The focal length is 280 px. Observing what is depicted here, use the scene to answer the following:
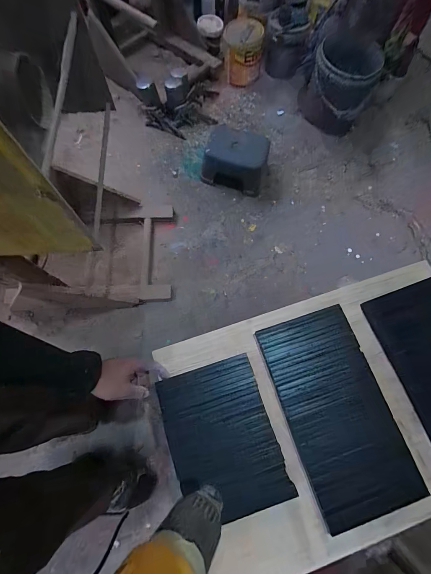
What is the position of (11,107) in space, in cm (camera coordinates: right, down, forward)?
(-36.8, -32.4, 50.7)

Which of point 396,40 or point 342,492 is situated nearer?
point 342,492

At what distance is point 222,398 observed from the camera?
19.76 inches

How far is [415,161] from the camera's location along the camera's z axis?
1450 millimetres

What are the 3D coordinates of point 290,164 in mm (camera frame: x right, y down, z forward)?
(361, -590, 1351)

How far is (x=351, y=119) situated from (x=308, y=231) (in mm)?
655

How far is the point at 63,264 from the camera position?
1.12m

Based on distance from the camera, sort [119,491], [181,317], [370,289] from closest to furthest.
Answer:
[370,289] < [119,491] < [181,317]

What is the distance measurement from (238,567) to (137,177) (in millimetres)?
1312

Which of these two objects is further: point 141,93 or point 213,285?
point 141,93

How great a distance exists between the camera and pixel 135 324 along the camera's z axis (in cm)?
109.4

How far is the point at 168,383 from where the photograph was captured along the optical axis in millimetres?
507

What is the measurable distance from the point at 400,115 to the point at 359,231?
67.5 cm

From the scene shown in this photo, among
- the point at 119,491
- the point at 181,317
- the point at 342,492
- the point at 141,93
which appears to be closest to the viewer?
the point at 342,492

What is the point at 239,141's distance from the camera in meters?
1.17

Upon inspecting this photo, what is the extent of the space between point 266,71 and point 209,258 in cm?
108.5

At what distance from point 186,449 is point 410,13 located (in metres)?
1.65

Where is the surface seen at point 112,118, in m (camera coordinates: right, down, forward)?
(-0.522, -0.853, 1.424)

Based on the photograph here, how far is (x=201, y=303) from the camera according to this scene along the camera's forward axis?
109.9cm

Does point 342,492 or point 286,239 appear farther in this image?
point 286,239

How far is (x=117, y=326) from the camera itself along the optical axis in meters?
1.09

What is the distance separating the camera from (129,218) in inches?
46.54

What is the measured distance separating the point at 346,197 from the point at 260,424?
110.8 cm
